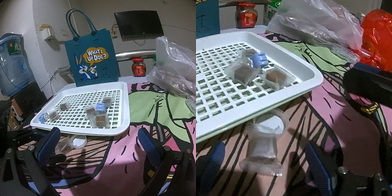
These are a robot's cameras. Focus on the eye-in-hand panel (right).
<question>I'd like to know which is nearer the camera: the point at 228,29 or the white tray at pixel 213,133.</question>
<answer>The white tray at pixel 213,133 is nearer.</answer>
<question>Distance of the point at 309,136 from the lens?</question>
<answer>That's 16.5 centimetres.</answer>
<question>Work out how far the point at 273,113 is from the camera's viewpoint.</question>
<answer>I'd estimate 16.8 centimetres.</answer>
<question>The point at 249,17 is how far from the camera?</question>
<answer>Roughly 43.6 centimetres from the viewpoint.</answer>
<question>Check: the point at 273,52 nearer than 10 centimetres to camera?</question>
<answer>no</answer>
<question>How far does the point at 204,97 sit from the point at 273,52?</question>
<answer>Roughly 16.2 centimetres.</answer>
